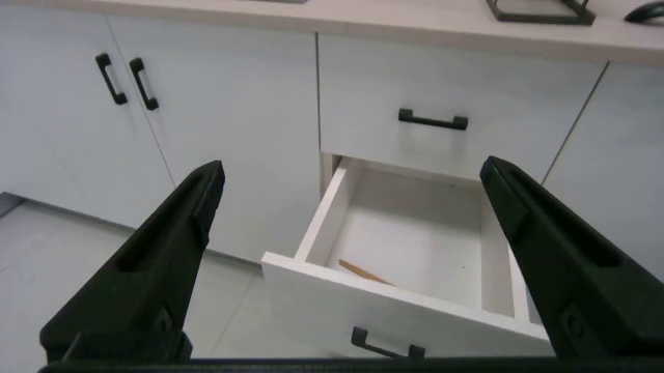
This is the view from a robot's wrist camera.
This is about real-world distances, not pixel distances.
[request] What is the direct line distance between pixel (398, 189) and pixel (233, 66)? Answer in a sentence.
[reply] Between pixel (398, 189) and pixel (233, 66), the distance is 44.1 centimetres.
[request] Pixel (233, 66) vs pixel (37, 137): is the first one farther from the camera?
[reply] No.
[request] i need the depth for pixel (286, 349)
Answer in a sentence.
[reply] Pixel (286, 349) appears at a camera distance of 87.1 centimetres.
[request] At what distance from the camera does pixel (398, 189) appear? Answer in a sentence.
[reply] From where the picture was taken, pixel (398, 189) is about 79.4 centimetres away.
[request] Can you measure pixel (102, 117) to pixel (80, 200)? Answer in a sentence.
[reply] A straight line from pixel (102, 117) to pixel (80, 200) would be 39.8 centimetres long.
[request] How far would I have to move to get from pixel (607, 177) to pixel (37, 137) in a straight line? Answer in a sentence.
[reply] As the crow flies, pixel (607, 177) to pixel (37, 137) is 122.6 centimetres.
